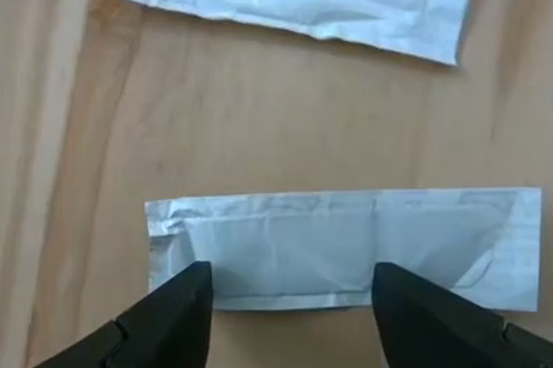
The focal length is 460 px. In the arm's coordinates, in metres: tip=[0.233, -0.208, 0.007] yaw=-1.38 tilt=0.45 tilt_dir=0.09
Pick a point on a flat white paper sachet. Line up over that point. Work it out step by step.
Flat white paper sachet: at (351, 246)
Spot straight below the gripper: (290, 287)
Error right in the picture ~ 0.014 m
Error up in the picture ~ 0.010 m
Picture right, in the arm's axes = (cos(yaw), sin(yaw)) = (cos(-1.38), sin(-1.38)) = (0.190, -0.982)
Picture up, in the arm's axes = (-sin(yaw), cos(yaw)) = (0.982, 0.190)
Move = error right * picture right + error up * picture up = 0.014 * (0.190, -0.982) + 0.010 * (0.982, 0.190) = (0.012, -0.012) m
New position = tip + move = (0.233, -0.208) + (0.012, -0.012) = (0.245, -0.220) m
Length of the move = sqrt(0.012**2 + (-0.012)**2) = 0.017 m
Lined up to begin with (within 0.02 m)? 0.017 < 0.02, so yes
